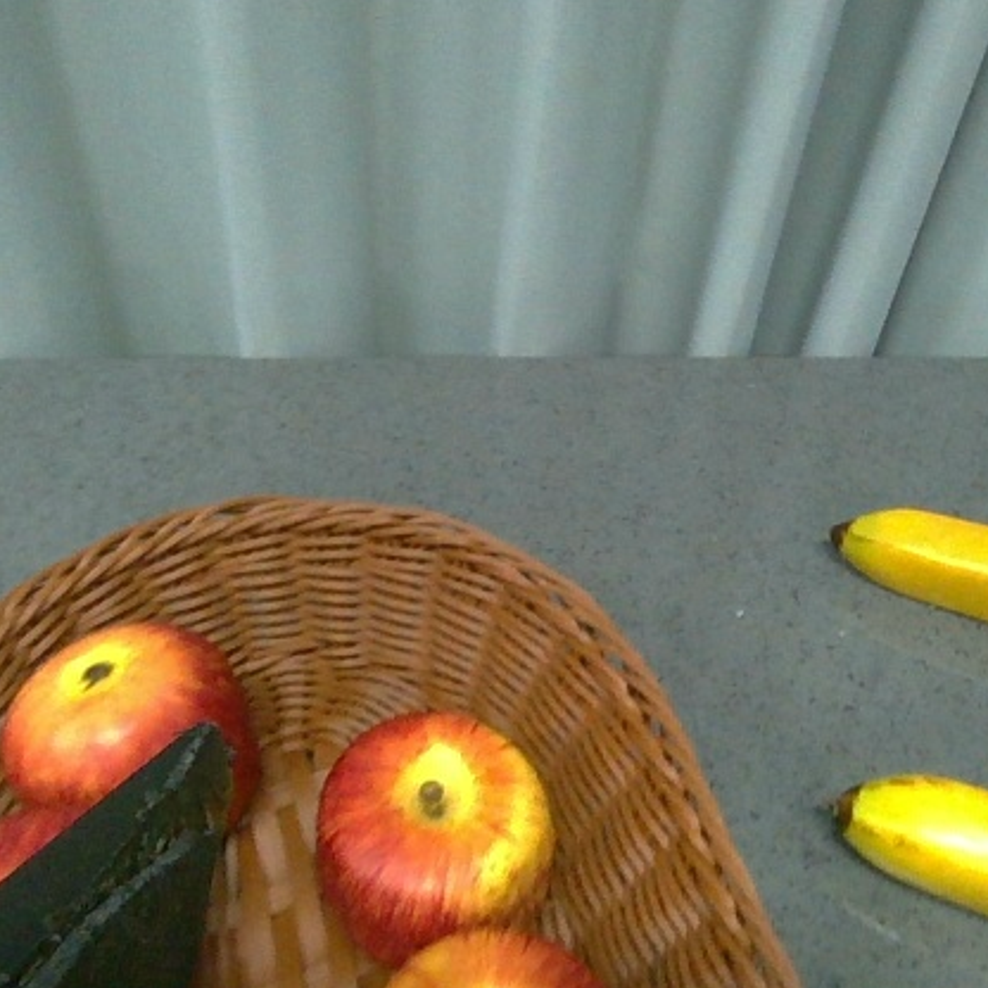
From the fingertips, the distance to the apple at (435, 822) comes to seventeen centimetres.
